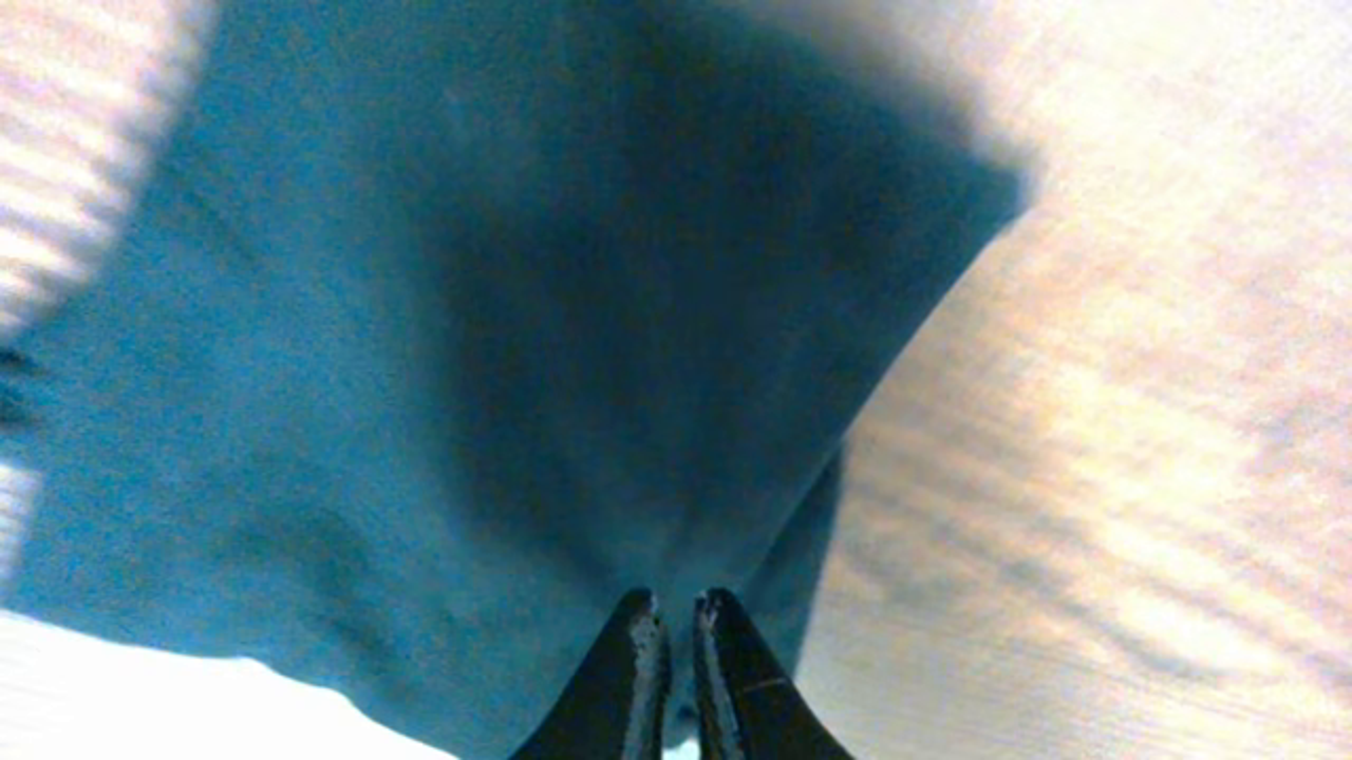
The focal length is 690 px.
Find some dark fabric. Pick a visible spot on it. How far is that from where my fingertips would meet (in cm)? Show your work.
Where the fingertips would meet: at (673, 624), depth ≈ 9.5 cm
Dark fabric: at (546, 250), depth ≈ 16.3 cm
Ahead = object depth − fingertip depth = 16.3 − 9.5 = 6.8 cm
Right of the fingertips ≈ -3.1 cm
Down from the fingertips ≈ -6.5 cm
Straight-line distance = √(ahead² + right² + down²) = √(6.8² + (-3.1)² + (-6.5)²) = 9.9 cm
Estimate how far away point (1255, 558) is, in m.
0.194
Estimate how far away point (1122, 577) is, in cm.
18.9
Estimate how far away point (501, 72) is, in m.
0.157
